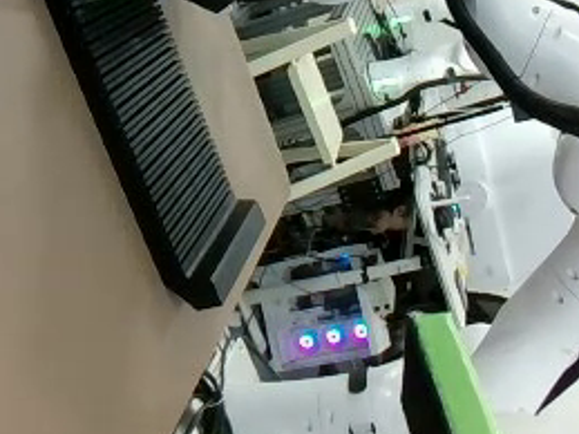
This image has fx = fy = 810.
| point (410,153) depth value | 2692 mm. |
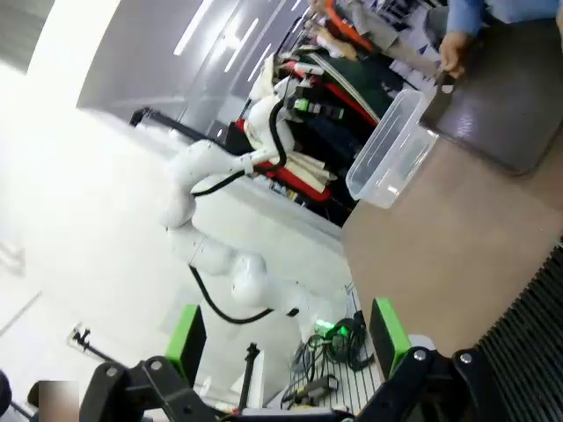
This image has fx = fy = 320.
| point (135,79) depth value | 2438 mm. |
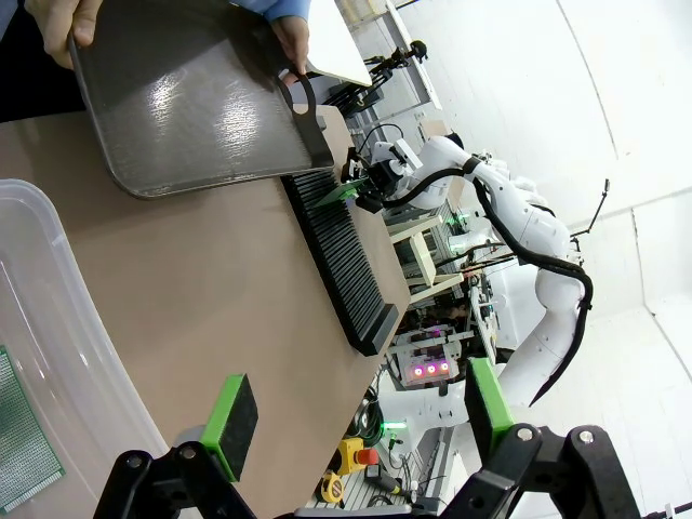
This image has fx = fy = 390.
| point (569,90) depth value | 3305 mm. |
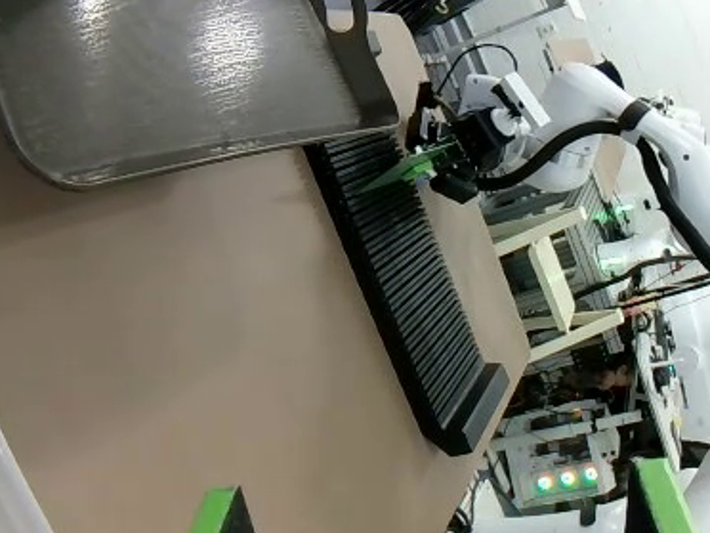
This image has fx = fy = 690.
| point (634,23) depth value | 3695 mm. |
